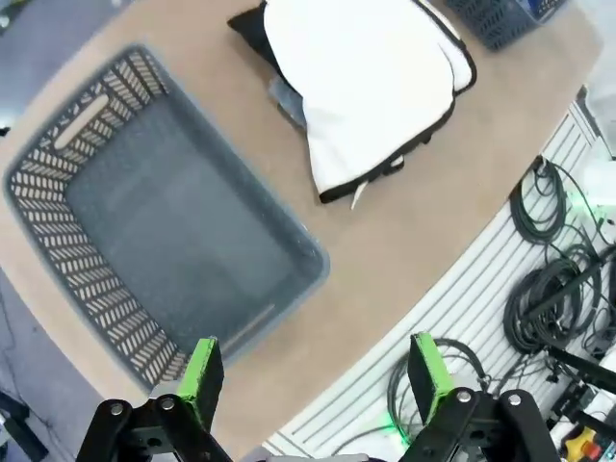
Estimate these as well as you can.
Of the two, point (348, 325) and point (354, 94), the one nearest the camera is point (354, 94).
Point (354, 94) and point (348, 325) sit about 280 mm from each other.
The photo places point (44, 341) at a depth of 1194 mm.
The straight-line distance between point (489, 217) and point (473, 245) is 161 mm.
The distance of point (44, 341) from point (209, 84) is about 1474 mm.
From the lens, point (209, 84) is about 413 mm away.
